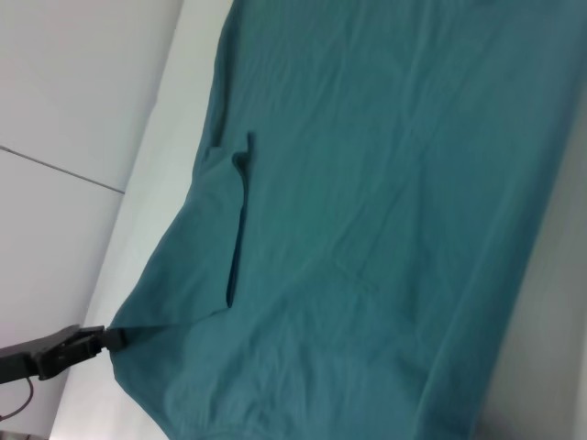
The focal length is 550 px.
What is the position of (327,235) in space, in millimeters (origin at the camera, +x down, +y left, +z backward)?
(8, -19, -363)

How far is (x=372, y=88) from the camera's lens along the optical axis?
0.375 metres

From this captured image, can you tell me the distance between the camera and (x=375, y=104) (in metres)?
0.365

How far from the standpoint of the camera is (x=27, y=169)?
2.833ft

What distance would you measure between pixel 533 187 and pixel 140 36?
885mm

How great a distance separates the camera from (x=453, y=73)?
309mm

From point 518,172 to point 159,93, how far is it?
0.802 metres

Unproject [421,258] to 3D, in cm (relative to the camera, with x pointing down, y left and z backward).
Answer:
(1.9, -6.3, -28.6)

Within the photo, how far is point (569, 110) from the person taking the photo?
0.240 m

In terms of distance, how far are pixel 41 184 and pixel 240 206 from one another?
524 mm

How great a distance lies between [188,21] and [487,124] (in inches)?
30.28

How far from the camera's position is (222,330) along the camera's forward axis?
0.443 meters

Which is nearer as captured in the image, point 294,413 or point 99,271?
point 294,413

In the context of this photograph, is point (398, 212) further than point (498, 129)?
Yes

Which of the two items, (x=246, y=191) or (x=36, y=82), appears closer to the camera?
(x=246, y=191)

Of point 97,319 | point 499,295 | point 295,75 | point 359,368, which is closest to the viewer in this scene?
point 499,295

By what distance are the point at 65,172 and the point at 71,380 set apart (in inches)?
12.76

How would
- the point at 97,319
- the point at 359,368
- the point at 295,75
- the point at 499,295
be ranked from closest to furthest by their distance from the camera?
1. the point at 499,295
2. the point at 359,368
3. the point at 295,75
4. the point at 97,319

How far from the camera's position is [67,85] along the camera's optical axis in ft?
2.967

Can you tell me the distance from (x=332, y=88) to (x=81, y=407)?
557mm

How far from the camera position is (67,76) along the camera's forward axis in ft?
2.969

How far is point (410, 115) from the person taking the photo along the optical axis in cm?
32.9

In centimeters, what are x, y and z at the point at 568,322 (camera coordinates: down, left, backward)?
(4.0, -10.8, -22.5)
